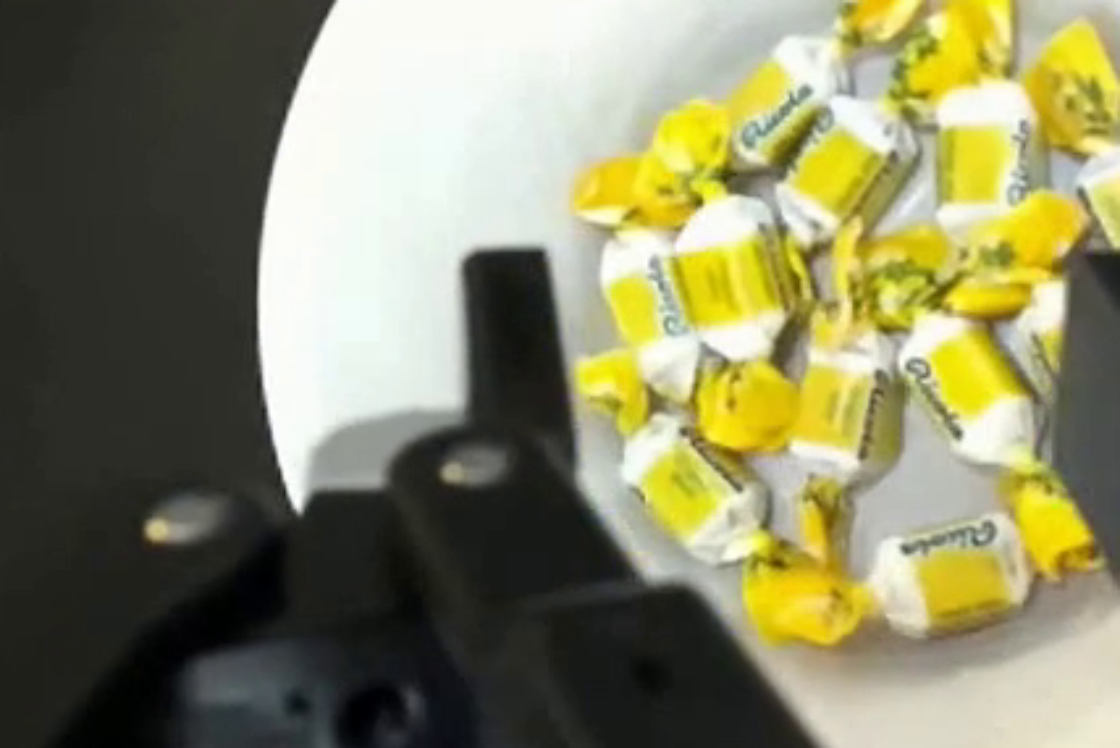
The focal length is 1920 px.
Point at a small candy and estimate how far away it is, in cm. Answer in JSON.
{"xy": [704, 492], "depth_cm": 31.0}
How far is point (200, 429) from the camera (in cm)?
38.1
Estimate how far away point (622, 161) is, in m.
0.326
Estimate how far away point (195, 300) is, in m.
0.387
